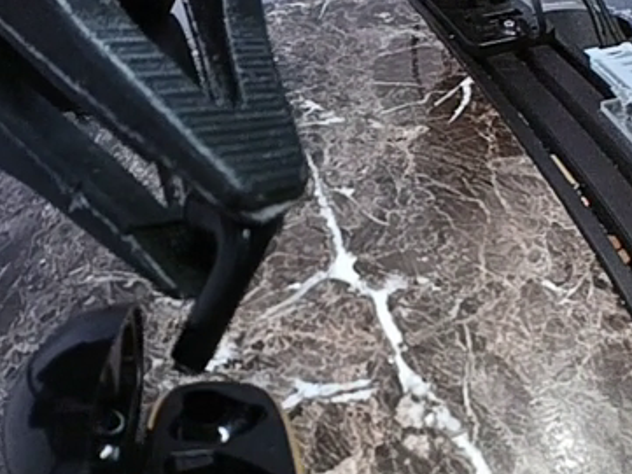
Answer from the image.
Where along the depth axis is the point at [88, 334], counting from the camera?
0.086 m

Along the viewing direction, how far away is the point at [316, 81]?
0.425 m

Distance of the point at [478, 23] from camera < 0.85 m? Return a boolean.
true

